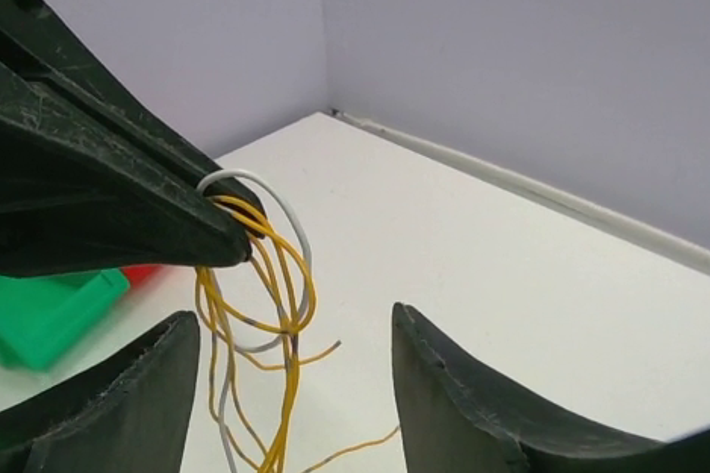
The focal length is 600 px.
Prompt: Figure out the distance from the fingertips to the green plastic bin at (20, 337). I need it in metres.
Response: 0.433 m

